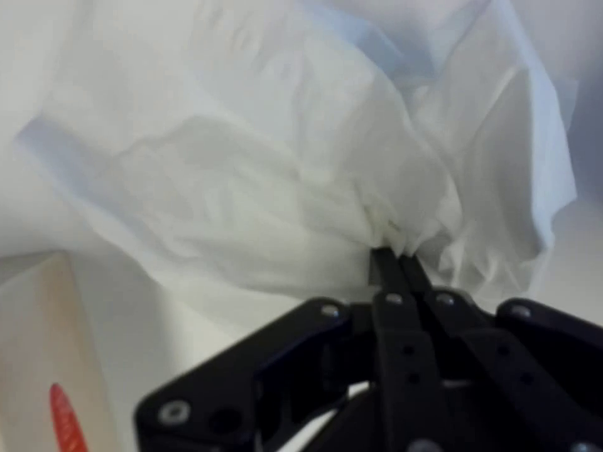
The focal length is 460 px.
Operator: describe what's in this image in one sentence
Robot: A black gripper is pinching a crumpled white sheet that looks like tissue or paper towel, with part of a pale box-like object with a red mark at the lower left.
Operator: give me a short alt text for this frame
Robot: Black robotic gripper holding a crumpled white tissue-like sheet above a light surface.
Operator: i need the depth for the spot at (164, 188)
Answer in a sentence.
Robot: The camera is 16.0 centimeters from the spot at (164, 188).
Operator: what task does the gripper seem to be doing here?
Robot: It seems to be picking up or moving a thin, crumpled white sheet, though the end goal isn't clear from this frame.
